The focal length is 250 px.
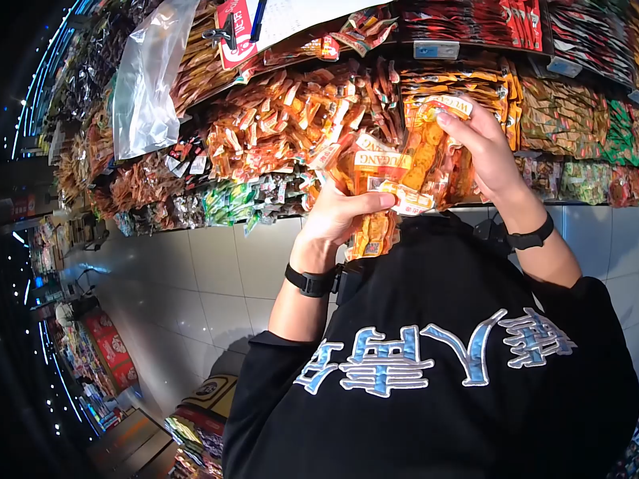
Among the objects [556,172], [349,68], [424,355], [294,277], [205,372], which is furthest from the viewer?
[205,372]

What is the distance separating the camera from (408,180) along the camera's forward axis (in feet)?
0.773

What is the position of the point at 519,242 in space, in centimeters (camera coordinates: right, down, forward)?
(25.2, 0.5, 23.7)

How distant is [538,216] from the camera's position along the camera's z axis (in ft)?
0.668

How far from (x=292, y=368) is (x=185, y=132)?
76.5 centimetres

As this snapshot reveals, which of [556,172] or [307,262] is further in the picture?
[556,172]

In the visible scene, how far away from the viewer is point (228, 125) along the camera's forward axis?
0.589 meters

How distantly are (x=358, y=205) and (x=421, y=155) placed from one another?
87 mm

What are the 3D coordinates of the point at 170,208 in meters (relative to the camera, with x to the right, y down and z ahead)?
(-0.827, -0.164, 1.164)

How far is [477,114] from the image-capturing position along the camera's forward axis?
20.9cm

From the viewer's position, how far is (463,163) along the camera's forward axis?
244 millimetres

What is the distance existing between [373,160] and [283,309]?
241 millimetres

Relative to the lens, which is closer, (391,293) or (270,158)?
(391,293)

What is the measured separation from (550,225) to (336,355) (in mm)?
308

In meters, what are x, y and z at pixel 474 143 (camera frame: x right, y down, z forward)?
(0.155, -0.100, 0.202)

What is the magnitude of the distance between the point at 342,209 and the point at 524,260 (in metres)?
0.264

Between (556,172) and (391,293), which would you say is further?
(556,172)

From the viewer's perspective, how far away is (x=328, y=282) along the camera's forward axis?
337 mm

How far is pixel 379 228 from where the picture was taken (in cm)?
28.7

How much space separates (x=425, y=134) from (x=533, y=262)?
22.7cm

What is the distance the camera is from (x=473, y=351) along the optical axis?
163 millimetres

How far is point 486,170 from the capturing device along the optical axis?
0.207 m

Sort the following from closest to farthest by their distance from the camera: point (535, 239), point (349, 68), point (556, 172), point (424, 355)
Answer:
1. point (424, 355)
2. point (535, 239)
3. point (349, 68)
4. point (556, 172)
